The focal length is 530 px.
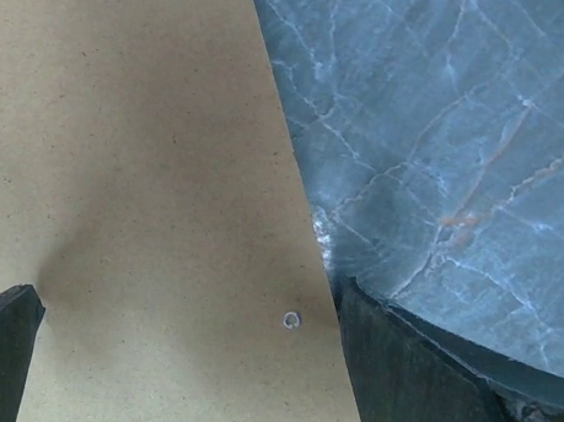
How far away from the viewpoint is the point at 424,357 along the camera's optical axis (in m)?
0.099

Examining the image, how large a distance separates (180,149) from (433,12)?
0.074 metres

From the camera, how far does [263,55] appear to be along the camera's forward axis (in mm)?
144

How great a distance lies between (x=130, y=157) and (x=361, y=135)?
64mm

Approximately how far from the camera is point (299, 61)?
0.476 feet

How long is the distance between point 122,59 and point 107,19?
11mm

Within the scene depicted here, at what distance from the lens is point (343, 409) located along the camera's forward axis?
0.530ft

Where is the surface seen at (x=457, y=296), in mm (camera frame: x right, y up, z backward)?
(48, -24, -158)

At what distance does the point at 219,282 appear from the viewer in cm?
15.3

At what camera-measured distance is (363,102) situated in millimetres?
148

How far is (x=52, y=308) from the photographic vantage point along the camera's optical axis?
150 millimetres

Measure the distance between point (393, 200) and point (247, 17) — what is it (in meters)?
0.063

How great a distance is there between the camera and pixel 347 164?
0.150m

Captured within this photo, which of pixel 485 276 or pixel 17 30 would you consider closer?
pixel 17 30

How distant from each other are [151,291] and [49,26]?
0.261 feet

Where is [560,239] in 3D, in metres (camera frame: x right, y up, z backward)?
(0.074, -0.008, -0.158)

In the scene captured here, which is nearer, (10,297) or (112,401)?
(10,297)

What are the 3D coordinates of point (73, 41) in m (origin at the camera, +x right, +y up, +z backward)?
(-0.057, 0.047, -0.140)

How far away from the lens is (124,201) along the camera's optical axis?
14.7 centimetres

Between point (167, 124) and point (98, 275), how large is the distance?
49mm
